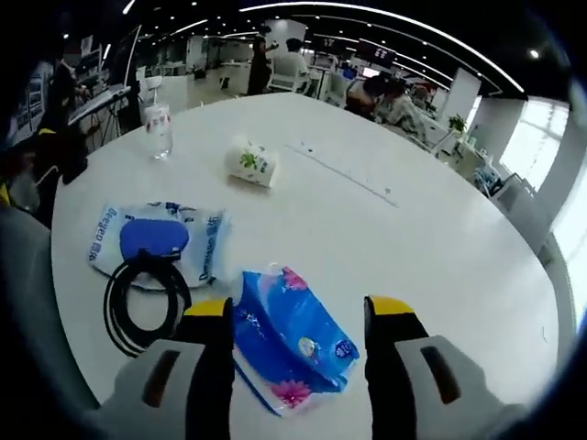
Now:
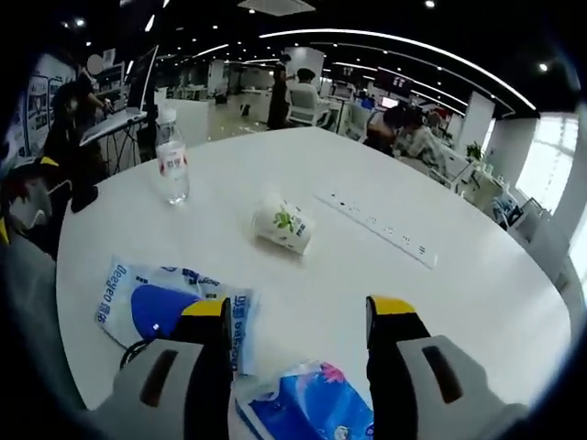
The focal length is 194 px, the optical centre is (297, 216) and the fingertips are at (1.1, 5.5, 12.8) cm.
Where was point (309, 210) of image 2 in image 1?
[277, 153]
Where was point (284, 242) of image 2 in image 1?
[252, 178]
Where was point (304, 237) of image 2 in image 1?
[267, 172]
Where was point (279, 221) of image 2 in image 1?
[244, 161]
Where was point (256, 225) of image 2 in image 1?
[227, 167]
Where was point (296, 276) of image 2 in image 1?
[264, 205]
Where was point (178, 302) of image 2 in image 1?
[161, 228]
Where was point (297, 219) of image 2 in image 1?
[260, 158]
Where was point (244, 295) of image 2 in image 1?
[217, 216]
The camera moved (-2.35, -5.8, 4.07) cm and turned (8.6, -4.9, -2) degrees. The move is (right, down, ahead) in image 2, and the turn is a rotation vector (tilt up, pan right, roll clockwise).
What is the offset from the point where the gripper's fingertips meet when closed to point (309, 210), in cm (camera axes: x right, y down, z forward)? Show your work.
Match in image 1: (277, 153)
Lens distortion: too large to triangulate
Depth by eye ~ 38.1 cm
Right of the camera = (x - centre x) * depth / focal length = (309 - 297) * 38.1 / 194 = 2.4 cm
Down from the camera = (y - centre y) * depth / focal length = (210 - 216) * 38.1 / 194 = -1.2 cm
From the fingertips = (right, down, depth) - fingertips = (2.4, -1.2, 38.1) - (1.1, 5.5, 12.8) = (1.3, -6.7, 25.3) cm
Between the fingers? no
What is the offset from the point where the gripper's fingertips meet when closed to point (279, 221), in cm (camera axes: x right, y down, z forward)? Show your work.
Match in image 1: (244, 161)
Lens distortion: too large to triangulate
Depth by eye ~ 25.8 cm
Right of the camera = (x - centre x) * depth / focal length = (279 - 297) * 25.8 / 194 = -2.4 cm
Down from the camera = (y - centre y) * depth / focal length = (221 - 216) * 25.8 / 194 = 0.7 cm
From the fingertips = (right, down, depth) - fingertips = (-2.4, 0.7, 25.8) - (1.1, 5.5, 12.8) = (-3.5, -4.8, 13.0) cm
Between the fingers? no
